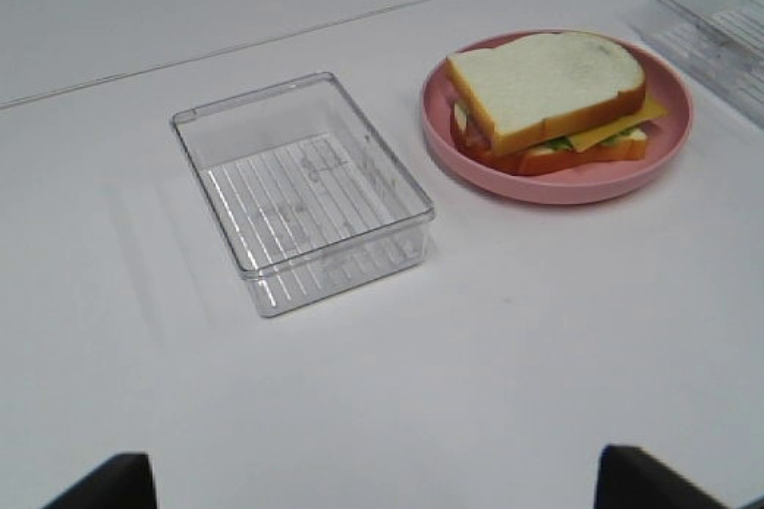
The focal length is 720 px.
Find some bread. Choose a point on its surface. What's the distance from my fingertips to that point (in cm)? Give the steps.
Where the fingertips would meet: pixel (372, 500), depth ≈ 12.1 cm
Bread: pixel (537, 88), depth ≈ 54.1 cm
Ahead = object depth - fingertip depth = 54.1 - 12.1 = 42.0 cm
Right of the fingertips ≈ 12.3 cm
Down from the fingertips ≈ -19.6 cm
Straight-line distance = sqrt(ahead^2 + right^2 + down^2) = sqrt(42.0^2 + 12.3^2 + (-19.6)^2) = 48.0 cm
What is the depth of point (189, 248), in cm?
52.1
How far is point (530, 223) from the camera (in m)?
0.524
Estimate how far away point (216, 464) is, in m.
0.405
